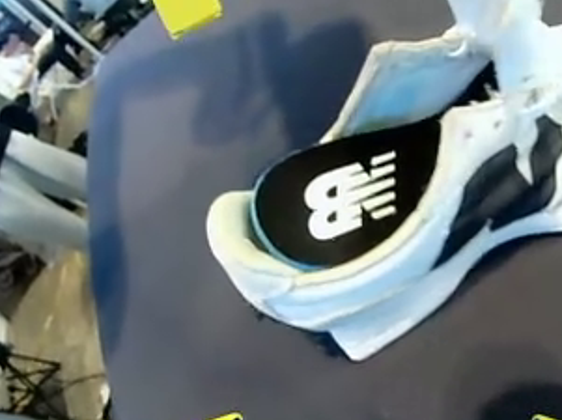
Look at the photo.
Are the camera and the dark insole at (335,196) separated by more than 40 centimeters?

no

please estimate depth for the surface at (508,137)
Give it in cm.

about 14.5 centimeters

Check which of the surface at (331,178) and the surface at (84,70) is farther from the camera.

the surface at (84,70)

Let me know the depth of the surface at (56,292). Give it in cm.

about 209.0 centimeters

